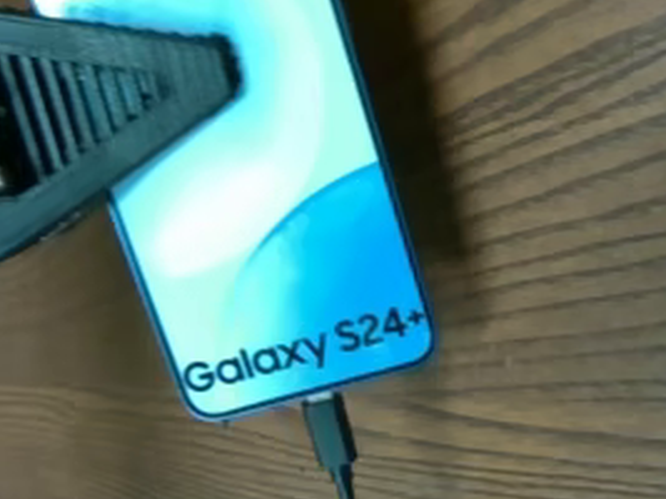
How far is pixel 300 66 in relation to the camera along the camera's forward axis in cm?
20.3

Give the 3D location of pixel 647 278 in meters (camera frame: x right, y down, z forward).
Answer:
(0.081, 0.007, 0.203)

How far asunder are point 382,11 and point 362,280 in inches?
3.37

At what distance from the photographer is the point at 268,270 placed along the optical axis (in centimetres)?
21.9

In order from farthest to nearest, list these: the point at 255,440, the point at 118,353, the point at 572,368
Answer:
the point at 118,353, the point at 255,440, the point at 572,368

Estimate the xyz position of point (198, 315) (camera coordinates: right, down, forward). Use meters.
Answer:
(-0.037, 0.018, 0.227)

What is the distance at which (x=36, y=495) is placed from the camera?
52.8cm

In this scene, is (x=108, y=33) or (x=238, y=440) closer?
(x=108, y=33)

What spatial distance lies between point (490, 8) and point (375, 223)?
67 mm

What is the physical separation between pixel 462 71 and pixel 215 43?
0.231ft

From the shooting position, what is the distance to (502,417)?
0.810 feet

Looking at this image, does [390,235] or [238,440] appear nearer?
[390,235]

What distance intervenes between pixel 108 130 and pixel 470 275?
11.0cm

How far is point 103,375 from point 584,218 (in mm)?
289

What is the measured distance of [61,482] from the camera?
0.495 meters

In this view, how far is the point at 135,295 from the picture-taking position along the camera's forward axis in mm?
382

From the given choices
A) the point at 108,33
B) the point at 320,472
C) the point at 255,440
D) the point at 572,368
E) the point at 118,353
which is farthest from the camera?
the point at 118,353

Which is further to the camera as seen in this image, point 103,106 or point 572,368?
point 572,368

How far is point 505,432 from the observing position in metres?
0.247

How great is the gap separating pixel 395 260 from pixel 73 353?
0.284 meters

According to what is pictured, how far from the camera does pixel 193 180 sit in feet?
0.710

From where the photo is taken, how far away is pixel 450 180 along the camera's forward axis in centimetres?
24.0

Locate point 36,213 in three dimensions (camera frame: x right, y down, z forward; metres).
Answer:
(-0.072, -0.009, 0.203)
